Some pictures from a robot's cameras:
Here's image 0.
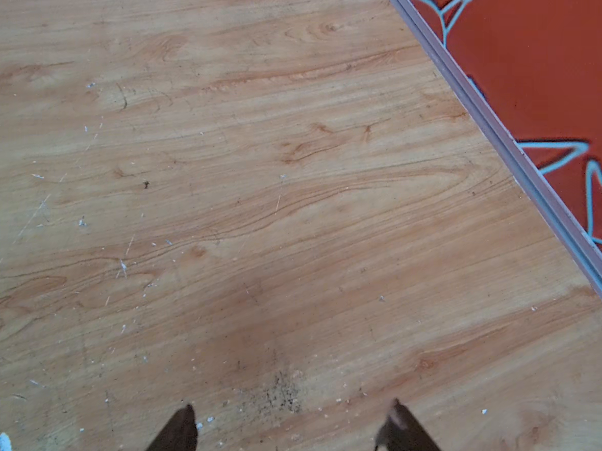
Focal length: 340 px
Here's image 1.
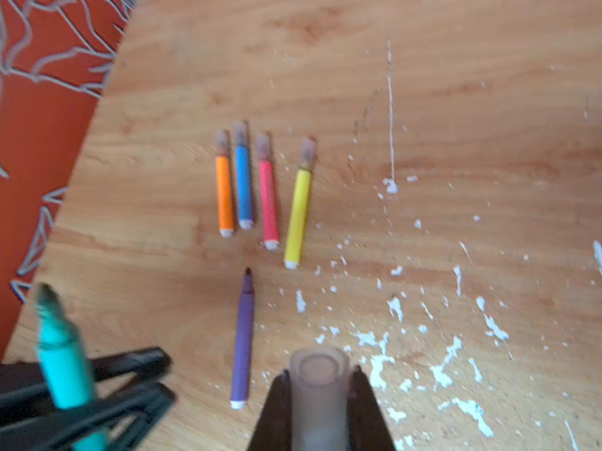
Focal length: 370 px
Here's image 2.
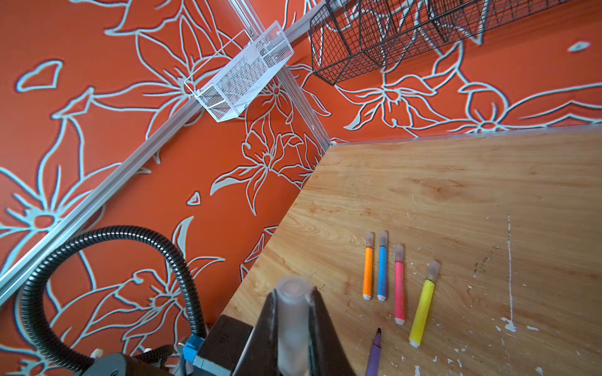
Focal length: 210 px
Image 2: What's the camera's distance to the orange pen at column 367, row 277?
42.5 centimeters
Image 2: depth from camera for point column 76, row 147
44.2 centimeters
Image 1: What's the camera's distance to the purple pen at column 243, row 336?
39.3 centimeters
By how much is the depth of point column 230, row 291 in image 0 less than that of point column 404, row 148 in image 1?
14.7 centimeters
